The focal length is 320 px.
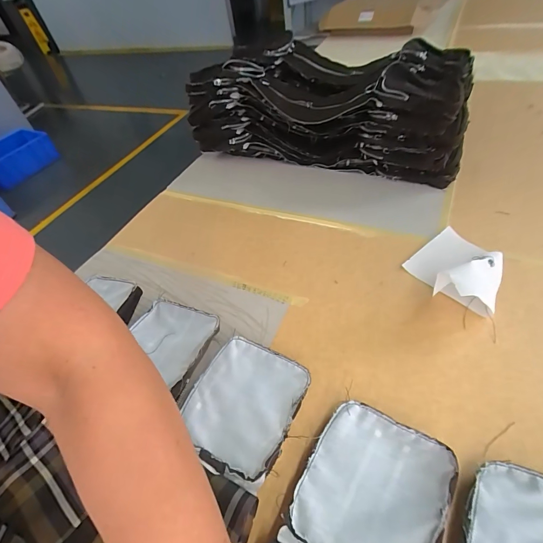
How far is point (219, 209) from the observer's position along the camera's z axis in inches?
23.89

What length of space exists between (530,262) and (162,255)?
0.551 metres

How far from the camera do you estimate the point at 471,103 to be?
2.308ft

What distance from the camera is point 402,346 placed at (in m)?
0.387

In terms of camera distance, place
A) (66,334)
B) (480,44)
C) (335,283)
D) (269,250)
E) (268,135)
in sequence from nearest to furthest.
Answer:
(66,334), (335,283), (269,250), (268,135), (480,44)

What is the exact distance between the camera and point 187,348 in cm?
39.8

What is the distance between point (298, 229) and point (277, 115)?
0.803 ft

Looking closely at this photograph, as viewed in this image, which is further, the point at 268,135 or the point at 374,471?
the point at 268,135

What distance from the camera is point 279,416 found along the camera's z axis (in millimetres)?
330

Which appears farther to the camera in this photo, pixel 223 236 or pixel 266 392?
pixel 223 236

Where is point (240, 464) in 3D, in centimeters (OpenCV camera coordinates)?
(-3.0, 18.8, 31.2)

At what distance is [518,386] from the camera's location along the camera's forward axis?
0.338 metres

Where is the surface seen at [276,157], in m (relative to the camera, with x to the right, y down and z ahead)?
(0.010, -0.248, 0.697)

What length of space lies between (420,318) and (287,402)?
0.665ft

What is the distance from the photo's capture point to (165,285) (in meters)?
0.495

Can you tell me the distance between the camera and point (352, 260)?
0.487 metres

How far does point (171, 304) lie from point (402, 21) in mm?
1217

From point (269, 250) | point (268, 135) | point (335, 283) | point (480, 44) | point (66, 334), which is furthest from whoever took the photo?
point (480, 44)

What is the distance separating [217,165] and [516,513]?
28.90 inches

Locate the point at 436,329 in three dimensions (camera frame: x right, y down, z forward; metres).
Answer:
(0.205, 0.072, 0.396)

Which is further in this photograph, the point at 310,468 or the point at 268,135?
the point at 268,135

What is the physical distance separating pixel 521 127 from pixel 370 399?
694 millimetres

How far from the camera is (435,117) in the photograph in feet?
1.657
